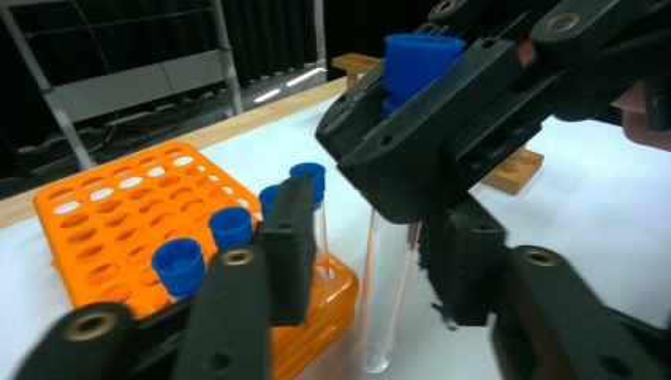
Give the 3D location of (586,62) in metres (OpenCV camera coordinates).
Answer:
(0.049, -0.025, 0.067)

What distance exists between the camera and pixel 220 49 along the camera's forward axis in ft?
5.43

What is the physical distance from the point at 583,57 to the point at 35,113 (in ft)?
7.32

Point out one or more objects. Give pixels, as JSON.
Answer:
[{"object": "test tube", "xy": [385, 298]}]

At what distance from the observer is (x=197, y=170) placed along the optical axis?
295 mm

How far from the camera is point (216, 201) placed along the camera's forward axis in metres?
0.25

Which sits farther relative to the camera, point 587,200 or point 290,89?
point 290,89

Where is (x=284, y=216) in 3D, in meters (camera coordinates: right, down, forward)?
(-0.012, 0.006, 0.081)

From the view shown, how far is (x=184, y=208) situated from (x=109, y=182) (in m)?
0.08

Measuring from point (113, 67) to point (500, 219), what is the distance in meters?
1.94

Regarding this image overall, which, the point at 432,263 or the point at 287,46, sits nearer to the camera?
the point at 432,263

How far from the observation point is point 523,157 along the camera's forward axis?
349 millimetres

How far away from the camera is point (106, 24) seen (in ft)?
5.16

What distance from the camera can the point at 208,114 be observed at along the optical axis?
6.541 ft

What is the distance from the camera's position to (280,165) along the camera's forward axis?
15.00 inches

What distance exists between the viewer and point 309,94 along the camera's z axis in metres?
0.60

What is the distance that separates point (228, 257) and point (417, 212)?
42mm

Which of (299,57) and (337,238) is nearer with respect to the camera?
(337,238)
